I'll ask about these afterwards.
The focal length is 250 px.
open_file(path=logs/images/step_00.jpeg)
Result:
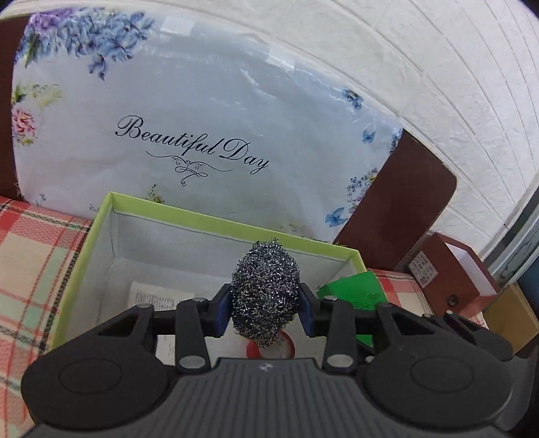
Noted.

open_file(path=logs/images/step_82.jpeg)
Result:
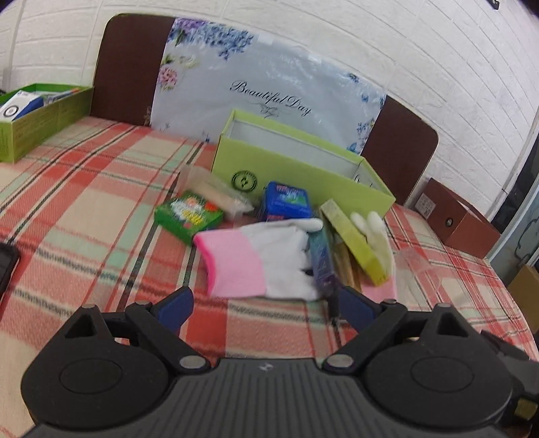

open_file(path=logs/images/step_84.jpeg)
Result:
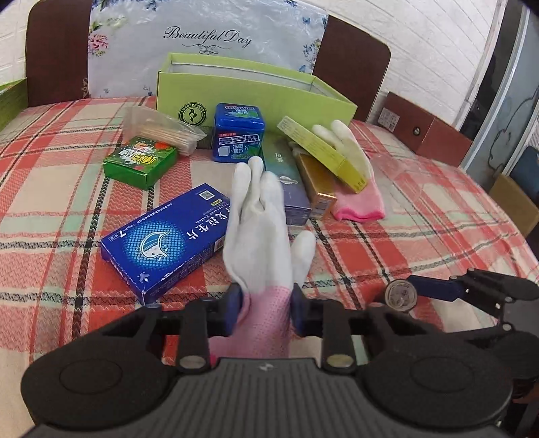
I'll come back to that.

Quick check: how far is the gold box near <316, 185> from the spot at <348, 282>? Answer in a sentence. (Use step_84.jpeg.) The distance of the gold box near <316, 185> from the spot at <348, 282> is about 96 millimetres.
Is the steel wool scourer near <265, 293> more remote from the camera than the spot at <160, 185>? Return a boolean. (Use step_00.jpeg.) false
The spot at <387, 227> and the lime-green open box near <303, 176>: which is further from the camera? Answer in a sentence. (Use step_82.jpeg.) Comparing how far the spot at <387, 227> and the lime-green open box near <303, 176> are from the camera, the farther is the spot at <387, 227>.
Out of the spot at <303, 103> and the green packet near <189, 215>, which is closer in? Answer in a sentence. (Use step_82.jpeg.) Of the two, the spot at <303, 103> and the green packet near <189, 215>, the one nearest the camera is the green packet near <189, 215>.
